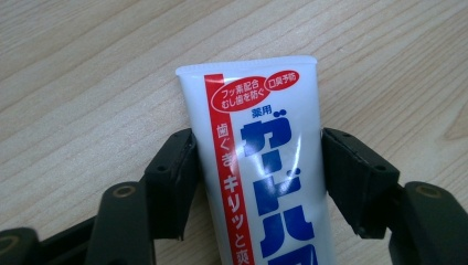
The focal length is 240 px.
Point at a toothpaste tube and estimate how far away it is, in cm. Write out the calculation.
Position in the image: (252, 97)
Opposite edges: (203, 169), (321, 158)
Span in pixels = sqrt((321 - 203)^2 + (169 - 158)^2) = 119 px
Actual span ≈ 4.1 cm
Depth = focal length * actual span / span in pixels = 240 * 4.1 / 119 = 8.3 cm
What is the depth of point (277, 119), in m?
0.080
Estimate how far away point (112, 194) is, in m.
0.062
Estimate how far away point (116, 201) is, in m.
0.060
